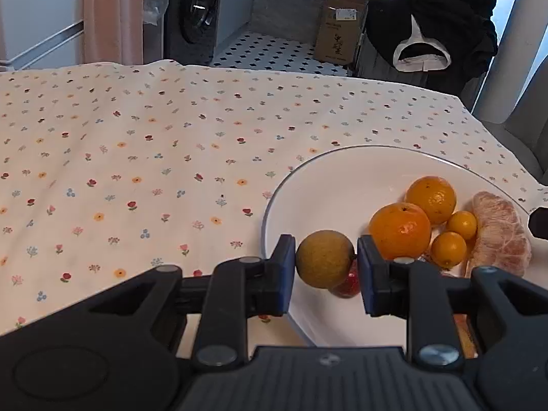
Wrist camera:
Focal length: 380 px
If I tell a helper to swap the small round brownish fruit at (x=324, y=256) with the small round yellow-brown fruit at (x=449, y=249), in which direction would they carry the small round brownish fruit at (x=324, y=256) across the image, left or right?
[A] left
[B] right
[B]
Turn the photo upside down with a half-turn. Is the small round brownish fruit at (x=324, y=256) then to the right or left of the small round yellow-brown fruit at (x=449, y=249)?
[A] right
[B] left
[A]
